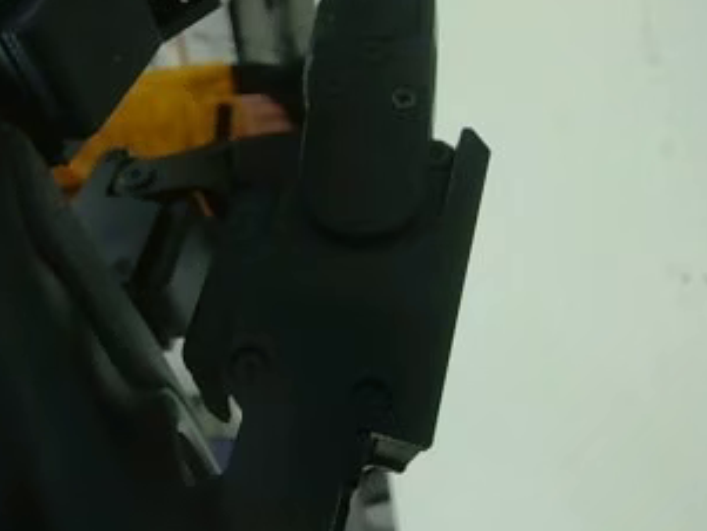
The surface at x=691, y=160 to the surface at x=633, y=339, how far? Tell me briefly.
Answer:
Close to 84 mm.
is the surface at x=691, y=294 further away than 400 mm from cam
Answer:
No
Which object lies further away from the lens, the surface at x=691, y=160 or the surface at x=621, y=506? Answer in a sentence.
Answer:
The surface at x=621, y=506 is the farther one.
How far does the surface at x=633, y=339 lie from the point of view of this shot? Tell me briefly.
Answer:
Roughly 308 mm.
distance camera the surface at x=600, y=139
Answer in a sentence.
Answer:
The camera is 297 mm from the surface at x=600, y=139.
